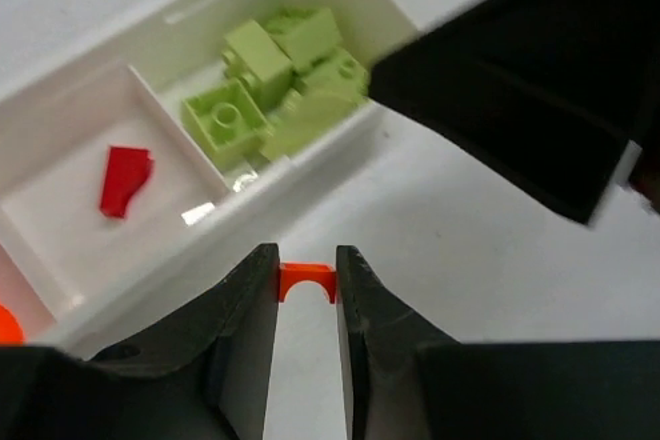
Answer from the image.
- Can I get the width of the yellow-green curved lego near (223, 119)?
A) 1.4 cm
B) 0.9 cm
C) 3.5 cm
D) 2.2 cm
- C
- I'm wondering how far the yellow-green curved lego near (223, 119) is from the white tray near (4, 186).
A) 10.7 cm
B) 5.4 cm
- A
